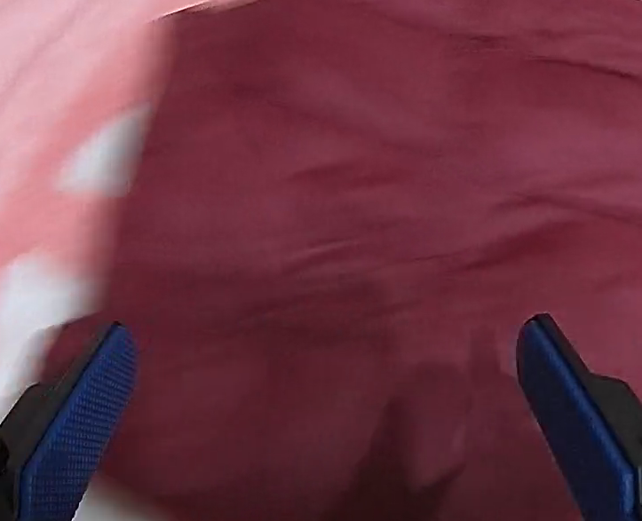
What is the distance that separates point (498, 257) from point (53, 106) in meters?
0.19

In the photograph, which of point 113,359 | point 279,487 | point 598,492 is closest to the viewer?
point 598,492

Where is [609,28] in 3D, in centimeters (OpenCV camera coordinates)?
(12.5, -9.6, 19.8)

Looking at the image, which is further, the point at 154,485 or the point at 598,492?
the point at 154,485

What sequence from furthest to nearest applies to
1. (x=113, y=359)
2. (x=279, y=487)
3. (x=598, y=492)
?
1. (x=279, y=487)
2. (x=113, y=359)
3. (x=598, y=492)

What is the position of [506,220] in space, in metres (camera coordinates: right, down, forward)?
(0.059, -0.012, 0.167)

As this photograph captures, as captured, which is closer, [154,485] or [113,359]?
[113,359]

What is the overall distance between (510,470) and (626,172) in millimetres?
111

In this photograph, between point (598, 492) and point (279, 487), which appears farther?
point (279, 487)

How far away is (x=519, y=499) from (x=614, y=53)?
0.17m

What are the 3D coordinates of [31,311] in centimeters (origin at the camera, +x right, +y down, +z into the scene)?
(-10.2, 2.1, 17.6)

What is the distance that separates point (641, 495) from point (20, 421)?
0.10 metres

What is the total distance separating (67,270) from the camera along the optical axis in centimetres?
18.4

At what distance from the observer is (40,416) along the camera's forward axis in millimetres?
81

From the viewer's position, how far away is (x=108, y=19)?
242 millimetres

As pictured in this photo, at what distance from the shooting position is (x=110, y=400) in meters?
0.10

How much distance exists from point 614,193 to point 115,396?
165 mm

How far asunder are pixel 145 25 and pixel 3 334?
15.9cm

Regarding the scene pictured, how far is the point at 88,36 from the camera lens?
237 millimetres

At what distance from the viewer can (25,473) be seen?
0.07 metres

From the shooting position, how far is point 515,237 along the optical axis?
0.17 metres

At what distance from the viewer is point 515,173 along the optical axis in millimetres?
172

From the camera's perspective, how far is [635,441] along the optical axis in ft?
0.24
